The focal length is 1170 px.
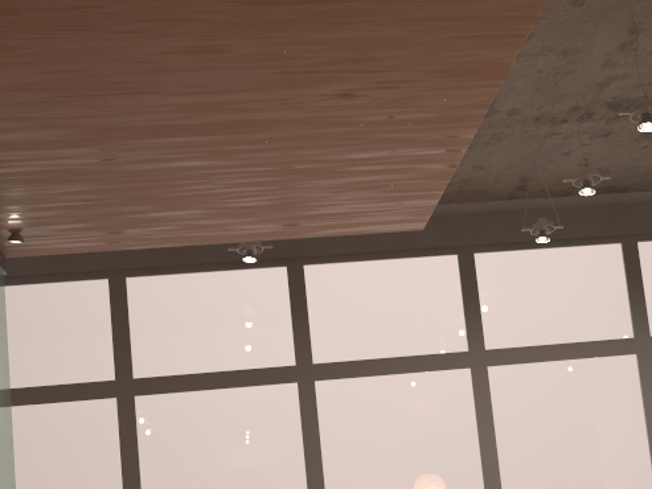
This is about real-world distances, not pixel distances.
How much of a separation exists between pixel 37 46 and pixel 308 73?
2.21 feet

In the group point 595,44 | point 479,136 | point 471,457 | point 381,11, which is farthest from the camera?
point 471,457

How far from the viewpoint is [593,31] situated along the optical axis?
15.9 feet

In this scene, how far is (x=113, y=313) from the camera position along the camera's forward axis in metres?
6.72

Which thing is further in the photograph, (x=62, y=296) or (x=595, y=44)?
(x=62, y=296)

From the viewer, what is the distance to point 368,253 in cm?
692

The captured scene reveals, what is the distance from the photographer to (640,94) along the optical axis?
5.57 meters

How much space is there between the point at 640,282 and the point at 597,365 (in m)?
0.59

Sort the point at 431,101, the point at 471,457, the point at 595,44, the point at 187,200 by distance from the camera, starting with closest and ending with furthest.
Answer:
the point at 431,101
the point at 187,200
the point at 595,44
the point at 471,457

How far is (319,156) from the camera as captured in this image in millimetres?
3678

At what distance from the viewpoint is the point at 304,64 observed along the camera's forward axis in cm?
300

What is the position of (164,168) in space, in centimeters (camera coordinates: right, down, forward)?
(-49, -23, 366)

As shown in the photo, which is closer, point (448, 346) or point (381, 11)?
point (381, 11)

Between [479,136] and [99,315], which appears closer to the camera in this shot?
[479,136]

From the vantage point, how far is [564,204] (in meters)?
7.10

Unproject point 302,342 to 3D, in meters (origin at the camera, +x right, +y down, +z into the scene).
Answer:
(-0.14, 0.57, 6.75)

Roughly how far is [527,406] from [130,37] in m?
4.51

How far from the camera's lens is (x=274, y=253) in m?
6.84

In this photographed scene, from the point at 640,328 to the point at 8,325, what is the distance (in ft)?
12.1

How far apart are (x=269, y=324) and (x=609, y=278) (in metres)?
2.07

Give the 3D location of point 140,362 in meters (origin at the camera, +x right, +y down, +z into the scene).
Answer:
(-1.05, 0.67, 6.66)

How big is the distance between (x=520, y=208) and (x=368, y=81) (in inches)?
161

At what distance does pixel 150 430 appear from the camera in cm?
656
